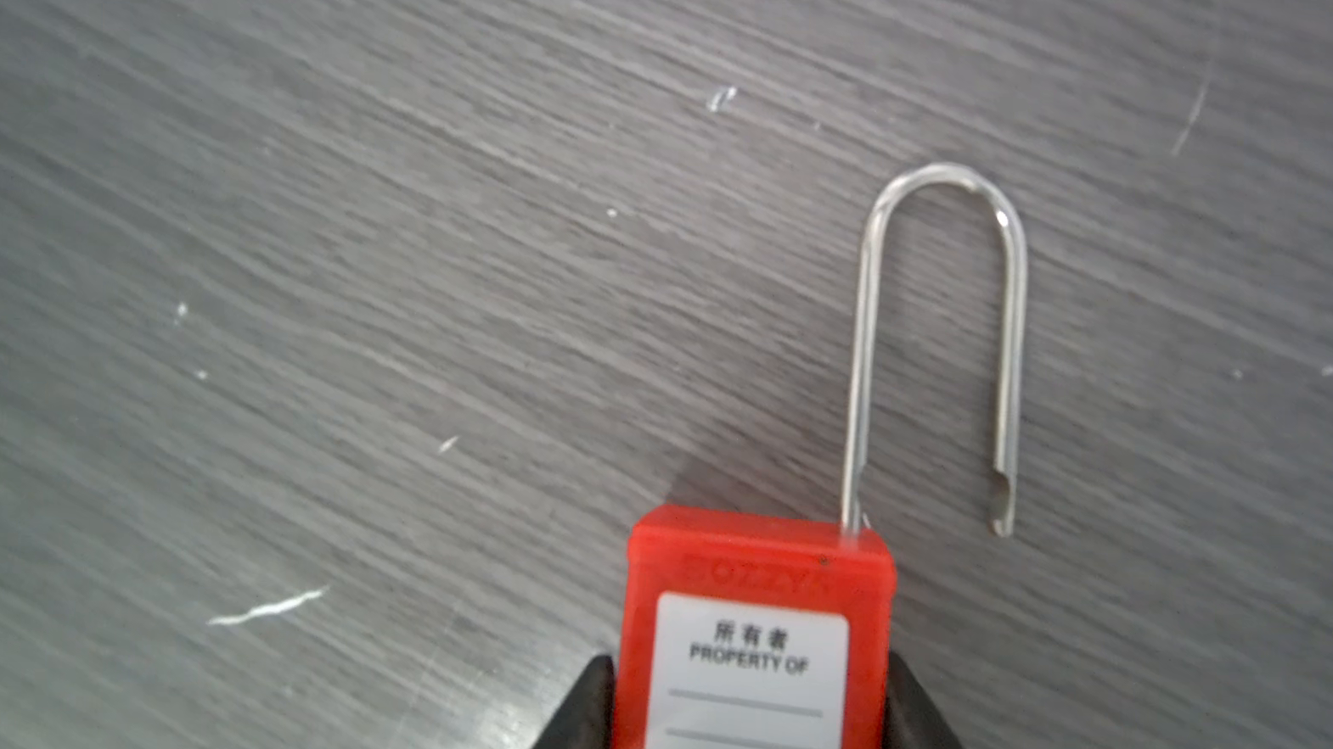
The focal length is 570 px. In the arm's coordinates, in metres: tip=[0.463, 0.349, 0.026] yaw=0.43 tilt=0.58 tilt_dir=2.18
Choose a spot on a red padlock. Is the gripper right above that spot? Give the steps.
Red padlock: pixel (756, 598)
Going straight down, the gripper lands at: (738, 680)
Error right in the image ≈ 0.004 m
Error up in the image ≈ 0.017 m
Image right, in the arm's axes = (cos(yaw), sin(yaw)) = (cos(0.43), sin(0.43)) = (0.909, 0.417)
Image up, in the arm's axes = (-sin(yaw), cos(yaw)) = (-0.417, 0.909)
Move = error right × image right + error up × image up = 0.004 × (0.909, 0.417) + 0.017 × (-0.417, 0.909) = (-0.003, 0.017) m
Goal = tip + move = (0.463, 0.349) + (-0.003, 0.017) = (0.460, 0.366) m
Length of the move = √((-0.003)² + 0.017²) = 0.017 m
Lined up (within 0.02 m)? 0.017 < 0.02, so yes
